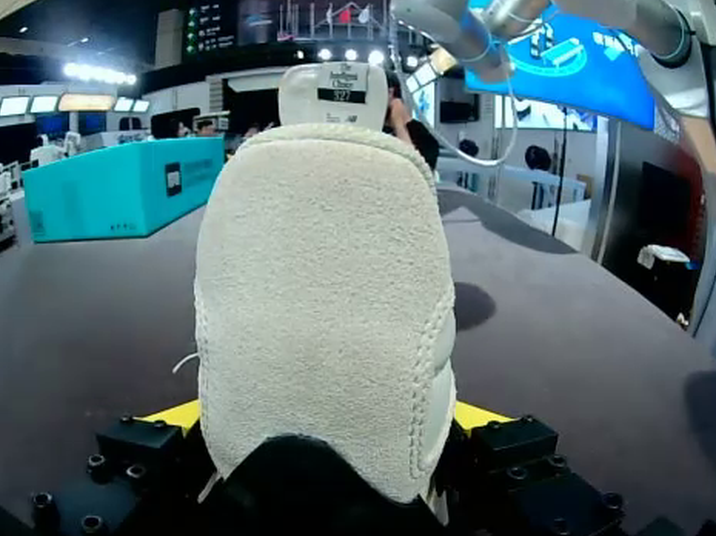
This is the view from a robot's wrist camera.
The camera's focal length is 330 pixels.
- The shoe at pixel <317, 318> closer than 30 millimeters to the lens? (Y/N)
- N
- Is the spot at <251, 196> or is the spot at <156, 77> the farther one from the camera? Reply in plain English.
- The spot at <156, 77>, by depth.
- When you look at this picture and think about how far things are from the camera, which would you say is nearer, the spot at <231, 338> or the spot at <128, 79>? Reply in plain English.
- The spot at <231, 338> is the nearer one.
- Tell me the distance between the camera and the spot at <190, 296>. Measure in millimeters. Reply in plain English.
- About 246 millimeters from the camera.
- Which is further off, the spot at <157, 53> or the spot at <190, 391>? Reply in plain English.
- The spot at <157, 53> is the more distant one.
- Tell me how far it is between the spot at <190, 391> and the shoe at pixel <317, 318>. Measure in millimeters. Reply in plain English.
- About 128 millimeters.
